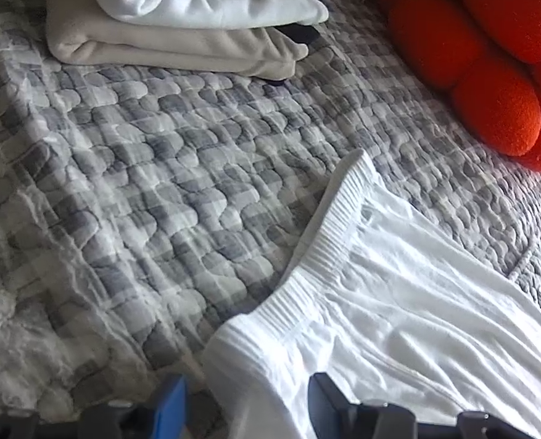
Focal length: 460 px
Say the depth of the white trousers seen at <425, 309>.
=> 28.2 centimeters
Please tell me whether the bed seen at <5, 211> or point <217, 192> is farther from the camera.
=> point <217, 192>
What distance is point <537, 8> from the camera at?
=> 41.7 centimeters
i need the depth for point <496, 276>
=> 34.0 centimeters
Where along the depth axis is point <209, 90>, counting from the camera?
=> 31.4 centimeters
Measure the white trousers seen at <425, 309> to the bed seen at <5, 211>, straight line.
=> 24.7 centimeters
